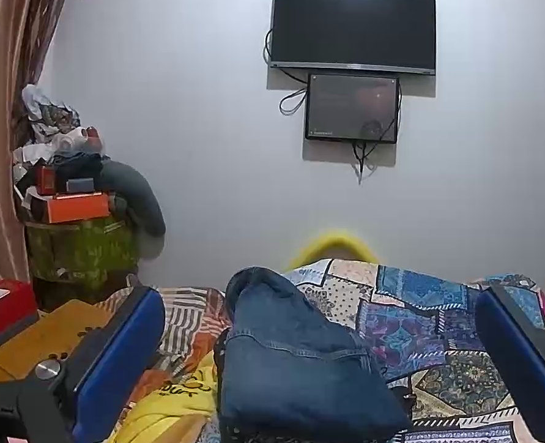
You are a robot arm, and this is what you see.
Between the surface at x=163, y=399 and the surface at x=366, y=240, the distance is 1.3 meters.
The straight-line distance between the surface at x=157, y=196 and the surface at x=171, y=114 is 0.4 meters.
Of the surface at x=366, y=240 and the surface at x=371, y=8, the one farther from the camera is the surface at x=366, y=240.
The surface at x=315, y=246 lies at roughly 1.7 meters from the camera.
Of the surface at x=163, y=399 and the surface at x=171, y=114, the one with the larger depth is the surface at x=171, y=114.
From the viewpoint of this photo, the surface at x=157, y=196 is 1.8 meters away.
